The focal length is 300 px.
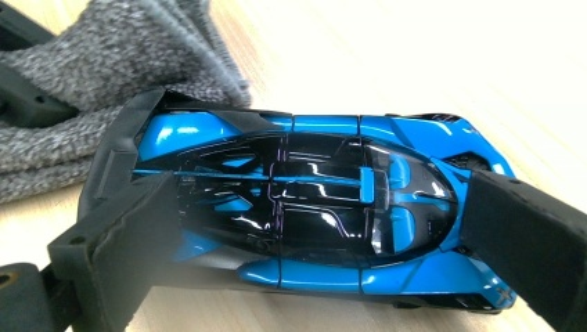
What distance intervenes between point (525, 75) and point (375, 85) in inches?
2.90

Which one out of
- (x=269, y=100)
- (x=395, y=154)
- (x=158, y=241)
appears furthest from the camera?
(x=269, y=100)

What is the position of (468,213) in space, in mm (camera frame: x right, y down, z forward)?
(49, 13, 83)

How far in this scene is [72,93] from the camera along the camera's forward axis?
0.109 m

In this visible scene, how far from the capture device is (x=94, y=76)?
10.6 cm

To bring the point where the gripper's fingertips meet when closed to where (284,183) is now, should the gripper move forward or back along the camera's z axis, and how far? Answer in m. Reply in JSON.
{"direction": "back", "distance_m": 0.020}

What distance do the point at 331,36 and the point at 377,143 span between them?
85 millimetres

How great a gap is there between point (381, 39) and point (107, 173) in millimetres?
143

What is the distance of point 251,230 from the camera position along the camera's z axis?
9.2cm

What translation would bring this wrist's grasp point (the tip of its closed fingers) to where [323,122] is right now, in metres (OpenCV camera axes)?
(0.002, -0.023, 0.000)

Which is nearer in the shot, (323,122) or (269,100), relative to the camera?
(323,122)

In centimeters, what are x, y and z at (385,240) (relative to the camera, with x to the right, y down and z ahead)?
(2.9, 2.3, 9.3)

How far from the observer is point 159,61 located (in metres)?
0.111

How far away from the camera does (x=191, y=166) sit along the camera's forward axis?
0.102 metres

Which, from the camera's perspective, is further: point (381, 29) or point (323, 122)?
point (381, 29)

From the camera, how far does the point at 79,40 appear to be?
10.2cm

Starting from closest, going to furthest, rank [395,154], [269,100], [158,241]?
[158,241] < [395,154] < [269,100]

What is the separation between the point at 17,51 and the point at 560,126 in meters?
0.223

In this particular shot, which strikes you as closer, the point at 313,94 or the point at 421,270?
the point at 421,270

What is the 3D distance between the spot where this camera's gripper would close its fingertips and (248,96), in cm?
5.4

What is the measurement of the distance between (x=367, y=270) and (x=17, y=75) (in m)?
0.135

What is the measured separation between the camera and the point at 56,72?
10.6cm

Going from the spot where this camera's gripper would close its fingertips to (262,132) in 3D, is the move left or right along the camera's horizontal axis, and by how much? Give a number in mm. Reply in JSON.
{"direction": "left", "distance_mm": 20}

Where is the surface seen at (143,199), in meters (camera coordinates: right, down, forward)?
(-0.034, 0.008, 0.068)

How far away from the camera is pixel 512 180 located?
0.247ft

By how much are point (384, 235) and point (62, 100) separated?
0.124 meters

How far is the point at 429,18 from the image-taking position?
165mm
